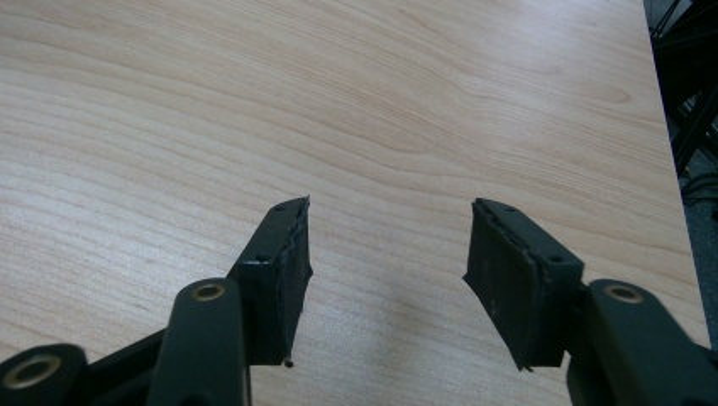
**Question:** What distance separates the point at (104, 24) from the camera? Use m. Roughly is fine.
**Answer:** 0.17

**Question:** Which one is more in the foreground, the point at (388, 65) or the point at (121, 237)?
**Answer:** point at (121, 237)

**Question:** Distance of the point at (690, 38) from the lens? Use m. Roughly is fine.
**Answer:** 0.88

